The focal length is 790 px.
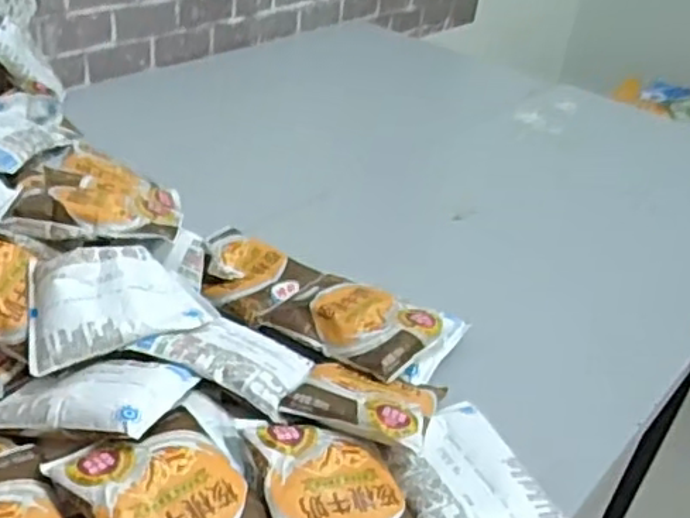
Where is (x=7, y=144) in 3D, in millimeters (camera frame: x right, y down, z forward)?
(-318, -107, 736)

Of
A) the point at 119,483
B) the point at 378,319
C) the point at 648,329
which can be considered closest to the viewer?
the point at 119,483

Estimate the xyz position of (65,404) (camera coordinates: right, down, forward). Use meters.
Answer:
(-0.170, 0.088, 0.468)

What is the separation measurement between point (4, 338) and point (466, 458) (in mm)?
319

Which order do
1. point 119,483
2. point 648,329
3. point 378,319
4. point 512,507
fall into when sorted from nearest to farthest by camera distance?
1. point 119,483
2. point 512,507
3. point 378,319
4. point 648,329

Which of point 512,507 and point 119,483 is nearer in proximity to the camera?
point 119,483

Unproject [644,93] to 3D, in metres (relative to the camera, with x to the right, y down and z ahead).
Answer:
(0.707, -0.389, 1.921)

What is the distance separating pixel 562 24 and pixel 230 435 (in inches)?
78.57

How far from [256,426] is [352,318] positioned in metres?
0.142

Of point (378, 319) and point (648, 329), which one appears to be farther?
point (648, 329)

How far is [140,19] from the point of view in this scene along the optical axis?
1069mm

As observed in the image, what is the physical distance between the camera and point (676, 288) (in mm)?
754

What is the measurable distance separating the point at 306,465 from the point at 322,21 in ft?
3.403

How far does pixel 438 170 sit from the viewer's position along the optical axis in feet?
2.982

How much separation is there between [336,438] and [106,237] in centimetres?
22.8

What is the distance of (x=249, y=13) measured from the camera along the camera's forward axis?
4.031ft

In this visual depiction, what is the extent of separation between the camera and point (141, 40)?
108.8 cm

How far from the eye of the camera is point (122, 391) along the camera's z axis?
18.65 inches

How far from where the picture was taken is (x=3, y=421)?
1.551 ft

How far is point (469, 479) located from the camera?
50.3cm

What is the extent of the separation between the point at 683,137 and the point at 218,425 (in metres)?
0.906

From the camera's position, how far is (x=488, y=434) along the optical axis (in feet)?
1.804

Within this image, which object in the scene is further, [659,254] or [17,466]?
[659,254]
